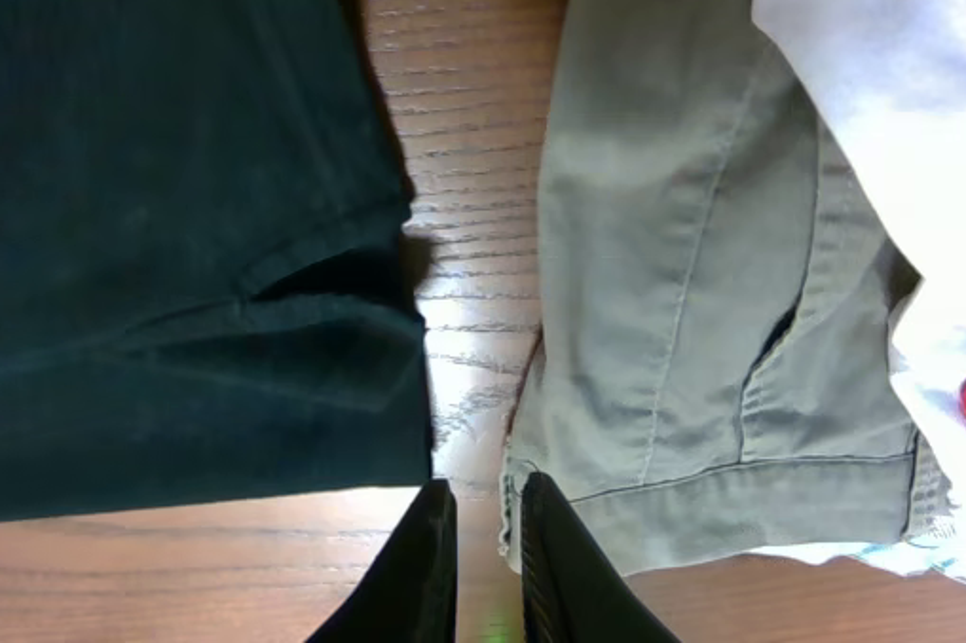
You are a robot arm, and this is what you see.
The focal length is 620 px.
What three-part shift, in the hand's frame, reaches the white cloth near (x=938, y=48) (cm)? Should be 8.8 centimetres right, 6.6 centimetres up and 5.6 centimetres forward.
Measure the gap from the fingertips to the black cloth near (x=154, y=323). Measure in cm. Looks like 14.0 centimetres.
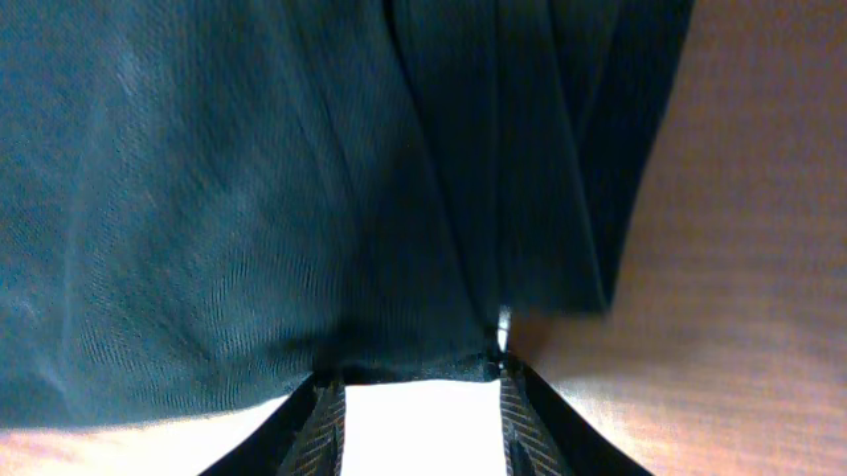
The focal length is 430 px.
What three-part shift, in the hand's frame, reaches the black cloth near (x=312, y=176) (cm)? Should be 2.2 centimetres left, 4.6 centimetres up and 1.2 centimetres forward.
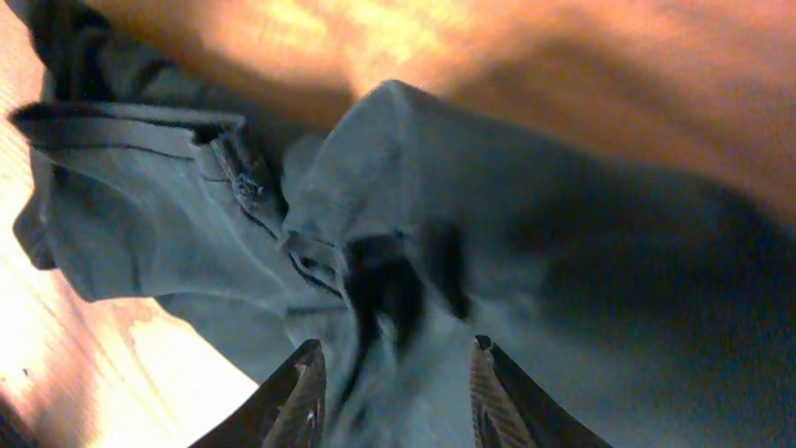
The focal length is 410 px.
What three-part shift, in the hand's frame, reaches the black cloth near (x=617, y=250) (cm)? Should be 7.4 centimetres right, 0.7 centimetres up and 4.7 centimetres forward.
